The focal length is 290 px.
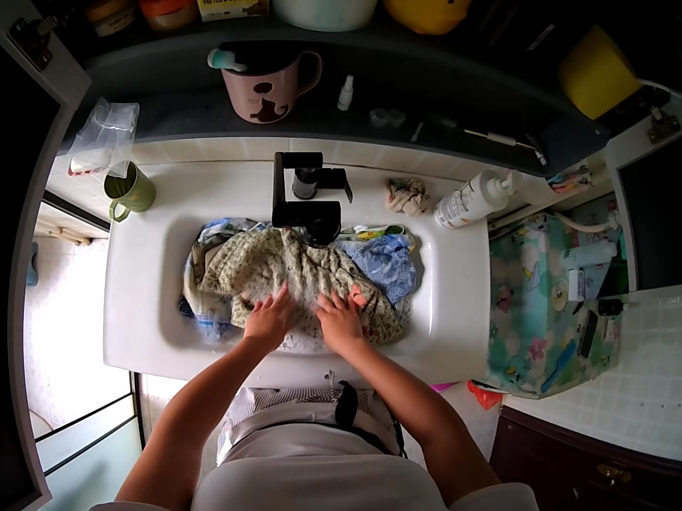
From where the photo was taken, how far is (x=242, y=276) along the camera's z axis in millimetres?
589

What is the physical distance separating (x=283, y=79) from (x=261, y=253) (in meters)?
0.396

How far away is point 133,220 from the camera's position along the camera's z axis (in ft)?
1.714

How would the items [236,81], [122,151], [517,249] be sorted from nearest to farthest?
[236,81]
[122,151]
[517,249]

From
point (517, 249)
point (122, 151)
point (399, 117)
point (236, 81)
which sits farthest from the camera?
point (517, 249)

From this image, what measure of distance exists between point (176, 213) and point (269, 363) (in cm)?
37.5

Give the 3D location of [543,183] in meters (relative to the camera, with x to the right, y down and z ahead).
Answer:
(0.452, -0.155, 0.517)

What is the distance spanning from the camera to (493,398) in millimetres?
1405

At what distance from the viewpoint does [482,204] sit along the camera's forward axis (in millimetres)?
477

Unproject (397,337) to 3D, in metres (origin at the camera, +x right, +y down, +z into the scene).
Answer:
(0.128, 0.181, 0.631)

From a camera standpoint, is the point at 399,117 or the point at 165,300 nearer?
the point at 399,117

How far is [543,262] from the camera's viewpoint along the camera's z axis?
72.1 centimetres

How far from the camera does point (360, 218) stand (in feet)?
2.050

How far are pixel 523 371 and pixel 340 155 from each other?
2.675 ft

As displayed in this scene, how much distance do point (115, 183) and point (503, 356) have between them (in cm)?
120.8

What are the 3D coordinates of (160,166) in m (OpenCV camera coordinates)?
(-0.386, -0.196, 0.526)

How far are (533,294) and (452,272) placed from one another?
36.9cm

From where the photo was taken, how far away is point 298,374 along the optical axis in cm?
54.1

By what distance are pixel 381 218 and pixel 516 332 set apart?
611mm

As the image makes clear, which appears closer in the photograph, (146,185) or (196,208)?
(146,185)

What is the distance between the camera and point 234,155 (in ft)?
1.841

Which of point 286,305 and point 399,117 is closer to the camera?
point 399,117

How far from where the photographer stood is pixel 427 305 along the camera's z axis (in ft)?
2.098
